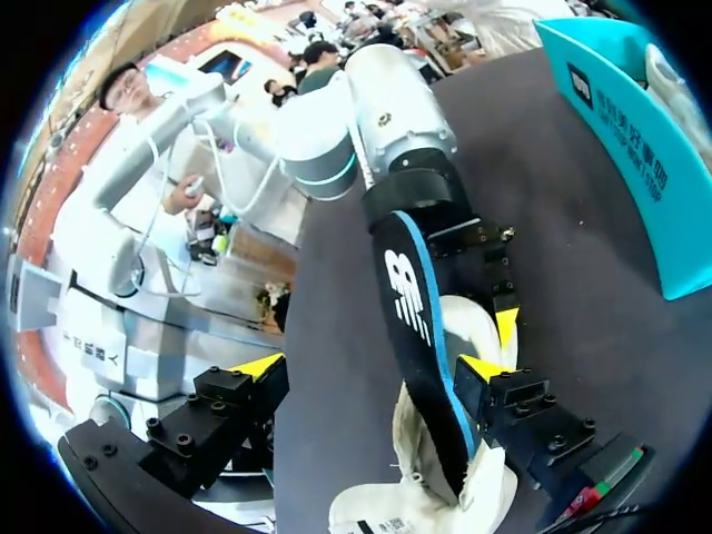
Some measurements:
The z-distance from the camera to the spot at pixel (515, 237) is 0.229 m.
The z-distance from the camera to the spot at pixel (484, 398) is 0.074 m.
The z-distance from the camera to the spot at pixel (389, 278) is 0.150 m.
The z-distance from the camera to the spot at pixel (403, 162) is 0.195 m.
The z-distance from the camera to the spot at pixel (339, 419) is 0.310 m.
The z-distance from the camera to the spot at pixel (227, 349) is 0.636 m.
